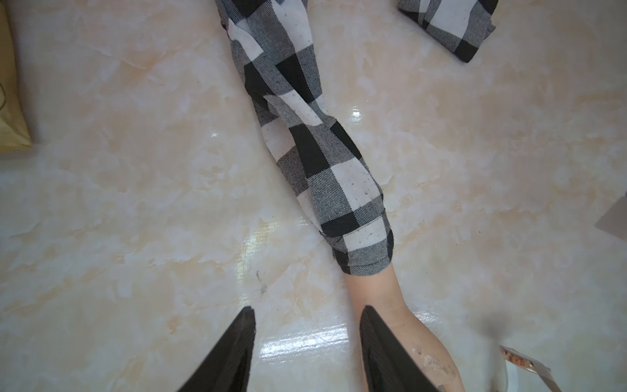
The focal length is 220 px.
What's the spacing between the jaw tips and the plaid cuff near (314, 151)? 4 in
